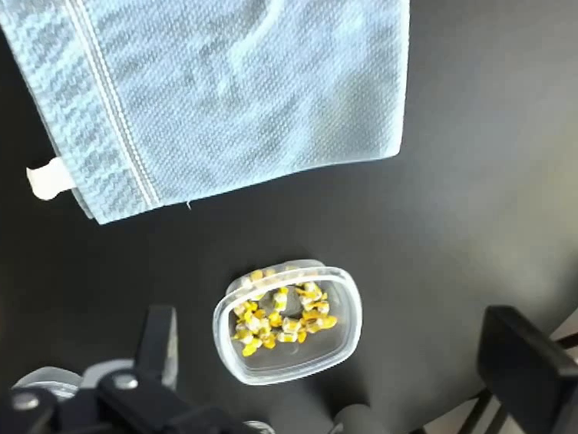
Can you tell how far the bowl near [289, 333] is from the camera in metres?

0.750 m

Before I do anything, I need to know how wide the bowl near [289, 333] is. (Unit: metres)

0.189 m

